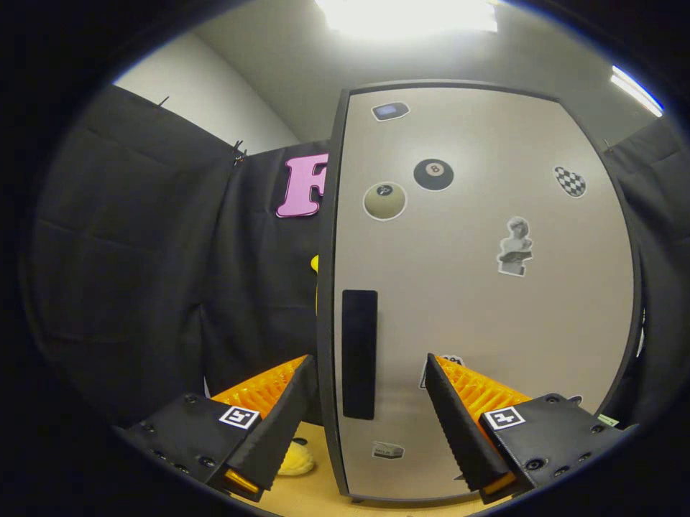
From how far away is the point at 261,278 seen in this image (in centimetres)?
80.4

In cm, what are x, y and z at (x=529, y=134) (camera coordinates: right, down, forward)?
(21.6, -17.7, 16.8)

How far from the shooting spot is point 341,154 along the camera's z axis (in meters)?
0.244

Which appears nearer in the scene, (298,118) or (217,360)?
(217,360)

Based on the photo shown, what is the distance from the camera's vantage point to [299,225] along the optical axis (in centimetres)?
78.0

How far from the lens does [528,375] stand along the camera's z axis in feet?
0.443

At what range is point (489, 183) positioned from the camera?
18.2cm

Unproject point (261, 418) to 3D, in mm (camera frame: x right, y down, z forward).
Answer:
(-36, 71, 66)

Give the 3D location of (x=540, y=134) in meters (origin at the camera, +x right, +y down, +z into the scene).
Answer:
(0.234, -0.181, 0.162)

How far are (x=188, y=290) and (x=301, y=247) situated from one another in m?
0.627

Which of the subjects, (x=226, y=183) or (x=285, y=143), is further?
(x=285, y=143)

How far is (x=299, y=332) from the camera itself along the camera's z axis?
2.382 ft

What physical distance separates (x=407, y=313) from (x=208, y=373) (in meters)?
0.992

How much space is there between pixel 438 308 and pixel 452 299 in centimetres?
1.5

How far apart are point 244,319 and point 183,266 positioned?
0.486 m

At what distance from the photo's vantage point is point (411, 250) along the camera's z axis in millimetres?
199

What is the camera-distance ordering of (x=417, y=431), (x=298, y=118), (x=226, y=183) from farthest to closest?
(x=298, y=118) > (x=226, y=183) > (x=417, y=431)

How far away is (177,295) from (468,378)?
118.9cm

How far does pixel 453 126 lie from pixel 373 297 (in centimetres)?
24.0

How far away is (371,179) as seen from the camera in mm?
224

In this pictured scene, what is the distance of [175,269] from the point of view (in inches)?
36.22

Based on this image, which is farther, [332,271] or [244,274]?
[244,274]

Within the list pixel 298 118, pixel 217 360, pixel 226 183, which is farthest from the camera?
pixel 298 118
